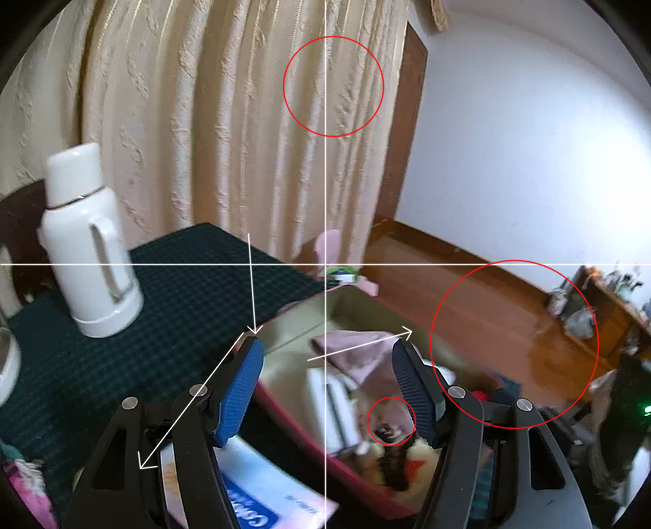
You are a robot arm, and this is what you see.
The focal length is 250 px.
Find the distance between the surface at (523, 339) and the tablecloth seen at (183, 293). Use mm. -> 2203 mm
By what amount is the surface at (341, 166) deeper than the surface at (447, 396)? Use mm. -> 1010 mm
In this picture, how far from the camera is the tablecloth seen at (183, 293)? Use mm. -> 345 mm
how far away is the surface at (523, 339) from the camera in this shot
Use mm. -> 1503 mm
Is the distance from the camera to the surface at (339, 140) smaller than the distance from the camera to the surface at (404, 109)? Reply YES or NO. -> YES
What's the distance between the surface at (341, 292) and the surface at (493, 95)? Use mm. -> 2538 mm
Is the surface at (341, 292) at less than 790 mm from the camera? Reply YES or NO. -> YES
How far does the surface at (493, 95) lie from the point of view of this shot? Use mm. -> 1464 mm
